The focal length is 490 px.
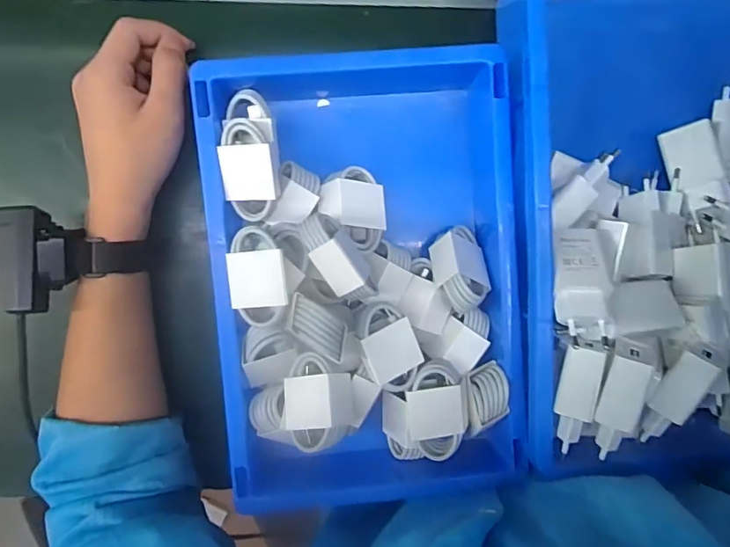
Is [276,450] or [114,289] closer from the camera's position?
[114,289]

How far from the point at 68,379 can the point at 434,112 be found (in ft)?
1.089

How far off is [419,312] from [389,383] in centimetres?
5.7

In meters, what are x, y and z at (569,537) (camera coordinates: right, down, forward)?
(0.107, 0.139, 0.260)

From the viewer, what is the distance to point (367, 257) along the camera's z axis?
35.5 centimetres

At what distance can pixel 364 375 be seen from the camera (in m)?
0.355

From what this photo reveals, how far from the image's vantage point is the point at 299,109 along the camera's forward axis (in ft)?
1.235

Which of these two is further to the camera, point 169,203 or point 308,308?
point 169,203

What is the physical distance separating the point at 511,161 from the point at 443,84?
89 mm

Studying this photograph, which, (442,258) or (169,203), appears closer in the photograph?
(442,258)

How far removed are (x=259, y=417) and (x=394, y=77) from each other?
270mm

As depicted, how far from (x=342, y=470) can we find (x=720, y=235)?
1.097 feet

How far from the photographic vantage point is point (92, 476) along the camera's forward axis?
1.080ft

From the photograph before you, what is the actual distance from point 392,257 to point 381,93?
129 millimetres

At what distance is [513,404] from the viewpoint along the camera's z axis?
1.149 feet

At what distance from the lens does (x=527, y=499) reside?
1.022ft

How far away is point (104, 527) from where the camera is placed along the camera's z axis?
0.314 m

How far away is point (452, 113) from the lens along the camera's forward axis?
0.383 metres

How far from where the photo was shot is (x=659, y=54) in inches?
15.85

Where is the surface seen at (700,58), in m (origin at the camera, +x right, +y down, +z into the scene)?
(0.267, -0.172, 0.394)

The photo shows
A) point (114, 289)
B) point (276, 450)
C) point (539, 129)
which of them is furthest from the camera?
point (276, 450)

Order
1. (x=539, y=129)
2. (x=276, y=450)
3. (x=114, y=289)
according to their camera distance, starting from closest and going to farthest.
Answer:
(x=539, y=129) < (x=114, y=289) < (x=276, y=450)

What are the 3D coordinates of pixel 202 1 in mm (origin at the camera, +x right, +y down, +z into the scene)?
(-126, -211, 384)
